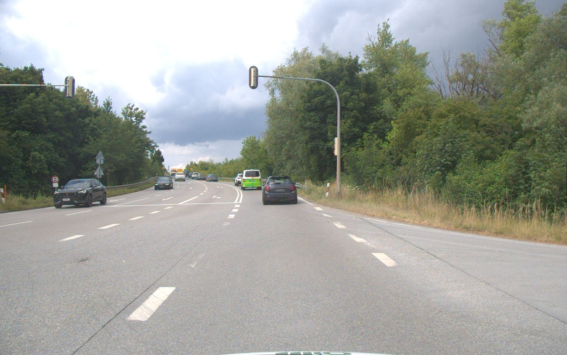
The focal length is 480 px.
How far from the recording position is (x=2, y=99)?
4701 cm

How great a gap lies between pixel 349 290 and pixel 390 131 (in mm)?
30830

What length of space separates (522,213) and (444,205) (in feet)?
9.73

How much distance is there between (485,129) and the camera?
2441cm

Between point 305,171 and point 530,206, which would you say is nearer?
point 530,206

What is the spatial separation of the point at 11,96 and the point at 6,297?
50.5 m

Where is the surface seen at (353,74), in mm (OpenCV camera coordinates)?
(5134, -7476, 37279)

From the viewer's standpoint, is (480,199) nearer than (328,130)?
Yes

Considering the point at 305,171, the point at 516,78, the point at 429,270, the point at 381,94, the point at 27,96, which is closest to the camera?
the point at 429,270

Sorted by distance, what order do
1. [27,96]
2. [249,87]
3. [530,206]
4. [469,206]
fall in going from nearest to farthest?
[530,206] < [469,206] < [249,87] < [27,96]

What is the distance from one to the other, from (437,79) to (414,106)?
12.8 meters

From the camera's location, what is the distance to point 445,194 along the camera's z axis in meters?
17.2

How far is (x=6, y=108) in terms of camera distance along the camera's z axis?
48.2 m

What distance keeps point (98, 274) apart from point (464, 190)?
41.7 feet

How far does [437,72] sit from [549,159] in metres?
30.9

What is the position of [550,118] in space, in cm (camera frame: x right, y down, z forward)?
(1054, -213, 1913)

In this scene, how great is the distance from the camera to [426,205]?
18348 millimetres

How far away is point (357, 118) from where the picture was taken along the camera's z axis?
35.8 meters

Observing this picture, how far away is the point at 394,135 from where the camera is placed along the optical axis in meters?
31.5

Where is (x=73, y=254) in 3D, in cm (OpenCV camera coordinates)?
(-417, 147, 928)

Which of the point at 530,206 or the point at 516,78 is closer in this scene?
the point at 530,206

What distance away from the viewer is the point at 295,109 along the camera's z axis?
40.4m

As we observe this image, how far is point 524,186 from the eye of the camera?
15.5 metres
